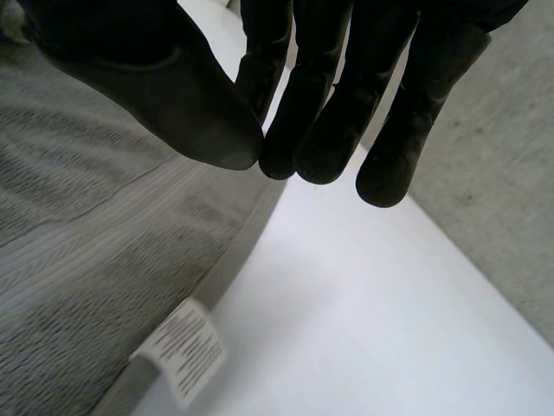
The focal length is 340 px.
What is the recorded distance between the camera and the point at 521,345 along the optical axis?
1.677ft

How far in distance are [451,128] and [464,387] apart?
432 millimetres

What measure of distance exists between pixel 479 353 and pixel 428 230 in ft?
0.719

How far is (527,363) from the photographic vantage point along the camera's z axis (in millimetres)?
487

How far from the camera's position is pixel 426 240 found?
0.578 meters

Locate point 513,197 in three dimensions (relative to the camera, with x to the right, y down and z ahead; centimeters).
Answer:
(40.4, -1.3, 57.0)

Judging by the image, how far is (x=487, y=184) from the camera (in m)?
0.591

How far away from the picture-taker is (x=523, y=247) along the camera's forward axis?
567 millimetres

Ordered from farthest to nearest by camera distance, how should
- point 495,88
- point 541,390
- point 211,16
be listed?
point 211,16, point 495,88, point 541,390

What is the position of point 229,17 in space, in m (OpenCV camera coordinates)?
(-0.107, -0.453, 0.820)

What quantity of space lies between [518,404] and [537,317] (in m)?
0.208

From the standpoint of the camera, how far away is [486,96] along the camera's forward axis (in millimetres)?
580

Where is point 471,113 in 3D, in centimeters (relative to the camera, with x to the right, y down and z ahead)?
(34.8, -16.1, 59.6)

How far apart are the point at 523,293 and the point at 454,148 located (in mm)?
274

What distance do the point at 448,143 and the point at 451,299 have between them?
0.289 meters

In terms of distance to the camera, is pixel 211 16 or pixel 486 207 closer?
pixel 486 207

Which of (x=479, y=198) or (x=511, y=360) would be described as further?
(x=479, y=198)

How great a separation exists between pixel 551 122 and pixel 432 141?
17.7 centimetres

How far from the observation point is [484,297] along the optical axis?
0.549 m

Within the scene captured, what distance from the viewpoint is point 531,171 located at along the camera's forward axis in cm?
55.1

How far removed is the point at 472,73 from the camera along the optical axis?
58.9 cm

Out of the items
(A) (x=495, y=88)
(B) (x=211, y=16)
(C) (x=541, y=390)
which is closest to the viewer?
(C) (x=541, y=390)

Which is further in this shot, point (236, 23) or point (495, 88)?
point (236, 23)
